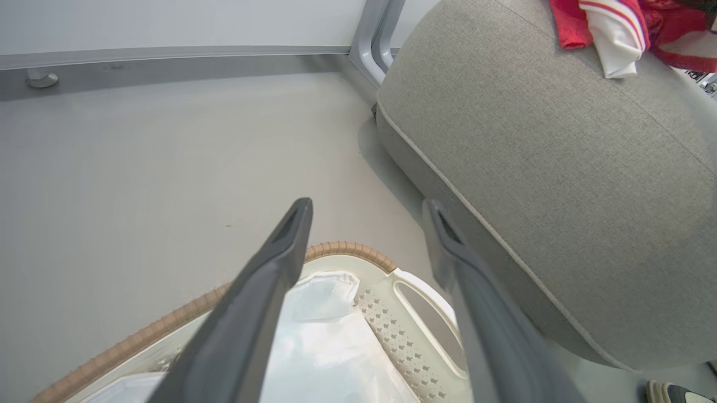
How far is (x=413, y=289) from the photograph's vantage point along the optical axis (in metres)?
0.237

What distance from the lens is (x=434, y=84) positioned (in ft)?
1.227

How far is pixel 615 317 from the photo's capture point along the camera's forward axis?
304 millimetres

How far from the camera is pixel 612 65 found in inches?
10.57

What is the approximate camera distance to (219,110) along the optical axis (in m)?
0.473

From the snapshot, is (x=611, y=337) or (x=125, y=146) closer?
(x=611, y=337)

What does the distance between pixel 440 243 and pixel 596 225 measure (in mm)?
314

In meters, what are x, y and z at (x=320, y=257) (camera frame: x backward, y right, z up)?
(-0.235, -0.032, -0.056)

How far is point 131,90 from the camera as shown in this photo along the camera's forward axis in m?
0.427

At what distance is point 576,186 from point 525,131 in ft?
0.266

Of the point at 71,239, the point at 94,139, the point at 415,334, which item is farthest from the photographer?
the point at 94,139

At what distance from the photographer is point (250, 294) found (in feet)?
0.227

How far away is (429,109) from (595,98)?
7.37 inches

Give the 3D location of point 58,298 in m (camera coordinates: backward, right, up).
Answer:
(-0.252, -0.300, -0.106)

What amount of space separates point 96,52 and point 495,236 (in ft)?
2.020

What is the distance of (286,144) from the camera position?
487mm

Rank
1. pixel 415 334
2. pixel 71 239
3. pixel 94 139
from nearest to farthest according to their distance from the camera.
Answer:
pixel 415 334 < pixel 71 239 < pixel 94 139

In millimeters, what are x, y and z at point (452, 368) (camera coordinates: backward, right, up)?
(-226, 79, -150)

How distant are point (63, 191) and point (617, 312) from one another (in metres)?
0.670

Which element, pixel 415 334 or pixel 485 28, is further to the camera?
pixel 485 28

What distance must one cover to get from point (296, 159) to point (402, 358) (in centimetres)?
34.1

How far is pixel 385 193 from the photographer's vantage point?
50.9cm
